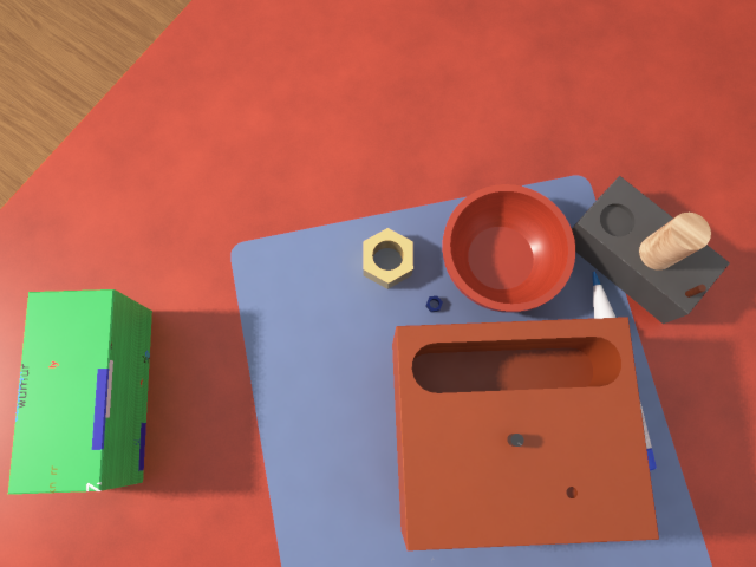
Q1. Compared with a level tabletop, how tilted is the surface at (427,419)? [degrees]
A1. ~0 deg

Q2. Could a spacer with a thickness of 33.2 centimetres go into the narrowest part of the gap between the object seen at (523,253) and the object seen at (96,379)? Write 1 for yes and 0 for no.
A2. 0

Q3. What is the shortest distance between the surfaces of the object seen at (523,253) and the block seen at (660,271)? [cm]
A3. ~0.3 centimetres

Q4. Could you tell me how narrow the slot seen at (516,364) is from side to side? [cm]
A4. ~2.7 centimetres

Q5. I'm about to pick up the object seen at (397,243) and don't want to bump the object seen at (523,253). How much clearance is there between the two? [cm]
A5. ~1.9 centimetres

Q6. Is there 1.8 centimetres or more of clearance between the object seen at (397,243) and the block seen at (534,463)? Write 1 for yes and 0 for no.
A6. 1

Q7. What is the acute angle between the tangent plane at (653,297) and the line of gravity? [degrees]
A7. ~0 deg

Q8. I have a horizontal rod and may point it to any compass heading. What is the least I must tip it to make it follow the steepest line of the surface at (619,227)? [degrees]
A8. ~0 deg

